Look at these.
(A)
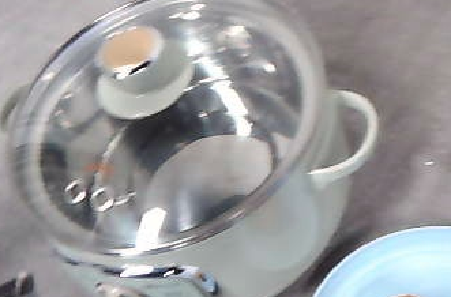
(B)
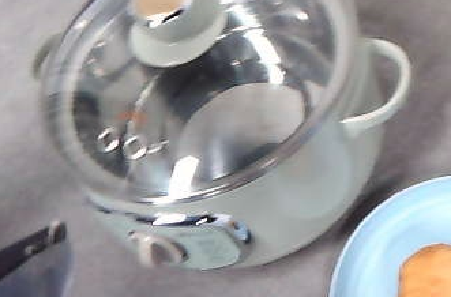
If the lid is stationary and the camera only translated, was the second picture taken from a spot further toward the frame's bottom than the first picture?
Yes
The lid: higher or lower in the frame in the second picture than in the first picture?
Higher
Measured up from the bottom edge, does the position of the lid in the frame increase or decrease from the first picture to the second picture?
Increase
